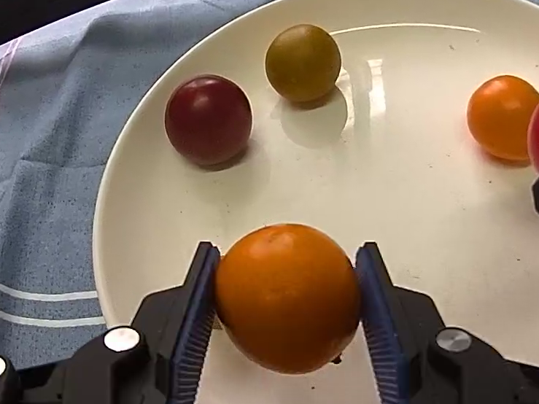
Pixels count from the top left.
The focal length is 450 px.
Operator: Set the gripper width for the small orange fruit seen at (x=286, y=282): how wide is it? Round it.
Robot: Roughly 3 centimeters.
Operator: Distance of the white plate seen at (x=384, y=163) relative to the small orange fruit seen at (x=286, y=282)? Round it.
Robot: Roughly 11 centimeters.
Operator: Which has the larger depth value, the white plate or the small orange fruit seen at (x=286, y=282)?
Robot: The white plate.
